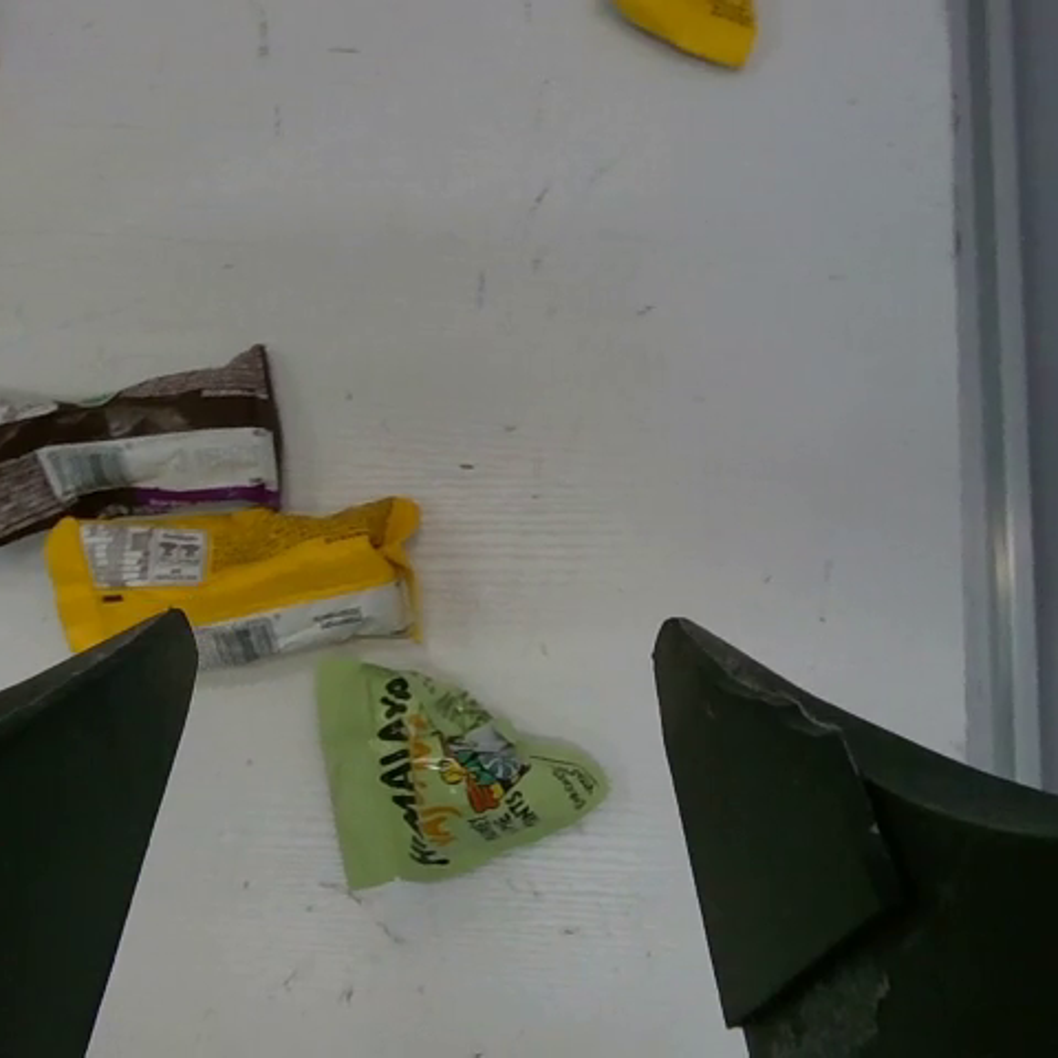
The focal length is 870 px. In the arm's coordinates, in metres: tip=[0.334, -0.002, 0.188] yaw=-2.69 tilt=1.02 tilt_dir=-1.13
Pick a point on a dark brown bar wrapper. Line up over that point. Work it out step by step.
Dark brown bar wrapper: pixel (177, 441)
Going straight down, the gripper lands at: (431, 649)
Error right in the picture ≈ -0.088 m
Error up in the picture ≈ 0.070 m
Picture right, in the arm's axes = (cos(yaw), sin(yaw)) = (cos(-2.69), sin(-2.69)) = (-0.900, -0.436)
Picture up, in the arm's axes = (-sin(yaw), cos(yaw)) = (0.436, -0.900)
Move = error right · picture right + error up · picture up = -0.088 · (-0.900, -0.436) + 0.070 · (0.436, -0.900) = (0.110, -0.025) m
Target = tip + move = (0.334, -0.002) + (0.110, -0.025) = (0.444, -0.027) m
Distance to move = √(0.110² + (-0.025)²) = 0.113 m
Lined up before moving (within 0.02 m)? 0.113 ≥ 0.02, so no
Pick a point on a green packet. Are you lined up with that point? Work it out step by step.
Green packet: pixel (441, 787)
Going straight down, the gripper lands at: (431, 649)
Error right in the picture ≈ 0.004 m
Error up in the picture ≈ -0.045 m
Picture right, in the arm's axes = (cos(yaw), sin(yaw)) = (cos(-2.69), sin(-2.69)) = (-0.900, -0.436)
Picture up, in the arm's axes = (-sin(yaw), cos(yaw)) = (0.436, -0.900)
Move = error right · picture right + error up · picture up = 0.004 · (-0.900, -0.436) + (-0.045) · (0.436, -0.900) = (-0.023, 0.039) m
Target = tip + move = (0.334, -0.002) + (-0.023, 0.039) = (0.311, 0.037) m
Distance to move = √((-0.023)² + 0.039²) = 0.045 m
Lined up (within 0.02 m)? 0.045 ≥ 0.02, so no
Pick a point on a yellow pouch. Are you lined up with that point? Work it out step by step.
Yellow pouch: pixel (265, 583)
Going straight down, the gripper lands at: (431, 649)
Error right in the picture ≈ -0.055 m
Error up in the picture ≈ 0.021 m
Picture right, in the arm's axes = (cos(yaw), sin(yaw)) = (cos(-2.69), sin(-2.69)) = (-0.900, -0.436)
Picture up, in the arm's axes = (-sin(yaw), cos(yaw)) = (0.436, -0.900)
Move = error right · picture right + error up · picture up = -0.055 · (-0.900, -0.436) + 0.021 · (0.436, -0.900) = (0.059, 0.005) m
Target = tip + move = (0.334, -0.002) + (0.059, 0.005) = (0.393, 0.003) m
Distance to move = √(0.059² + 0.005²) = 0.059 m
Lined up (within 0.02 m)? 0.059 ≥ 0.02, so no
